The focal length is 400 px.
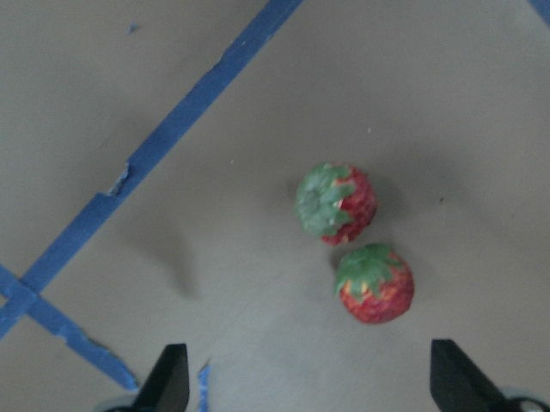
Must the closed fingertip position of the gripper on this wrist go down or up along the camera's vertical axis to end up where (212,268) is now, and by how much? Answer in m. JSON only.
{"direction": "up", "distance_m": 0.032}

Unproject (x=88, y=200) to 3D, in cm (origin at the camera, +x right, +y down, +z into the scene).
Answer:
(-7.5, -0.3, 16.0)

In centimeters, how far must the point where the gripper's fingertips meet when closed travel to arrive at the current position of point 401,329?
5.1

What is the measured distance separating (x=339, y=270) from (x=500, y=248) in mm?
81

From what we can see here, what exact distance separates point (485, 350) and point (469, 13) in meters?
0.154

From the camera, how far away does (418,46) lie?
168 mm

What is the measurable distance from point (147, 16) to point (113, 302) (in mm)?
116

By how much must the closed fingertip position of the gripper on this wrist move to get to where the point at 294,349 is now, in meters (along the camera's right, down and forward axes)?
(-0.004, 0.006, 0.018)

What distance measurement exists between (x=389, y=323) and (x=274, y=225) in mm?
71

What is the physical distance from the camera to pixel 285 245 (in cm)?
17.2

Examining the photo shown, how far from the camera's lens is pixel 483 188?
17.9 centimetres

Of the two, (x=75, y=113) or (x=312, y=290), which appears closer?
(x=75, y=113)

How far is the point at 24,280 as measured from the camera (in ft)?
0.527

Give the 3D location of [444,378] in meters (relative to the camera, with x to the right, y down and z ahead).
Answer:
(0.057, 0.058, 0.134)

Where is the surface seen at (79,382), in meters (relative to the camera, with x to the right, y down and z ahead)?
(-0.083, 0.074, 0.168)

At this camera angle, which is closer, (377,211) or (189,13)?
(189,13)

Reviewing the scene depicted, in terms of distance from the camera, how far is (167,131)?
0.160 meters

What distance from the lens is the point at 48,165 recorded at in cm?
15.6

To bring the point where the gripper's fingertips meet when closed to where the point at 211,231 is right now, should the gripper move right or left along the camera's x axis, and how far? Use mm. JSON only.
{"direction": "left", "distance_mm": 39}

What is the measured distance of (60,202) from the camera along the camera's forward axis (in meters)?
0.159

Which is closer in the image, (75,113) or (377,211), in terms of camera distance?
(75,113)

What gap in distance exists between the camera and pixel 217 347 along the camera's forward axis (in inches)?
6.83

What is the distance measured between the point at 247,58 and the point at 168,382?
122 mm

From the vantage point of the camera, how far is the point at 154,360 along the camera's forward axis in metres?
0.171

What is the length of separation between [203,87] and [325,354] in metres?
0.128
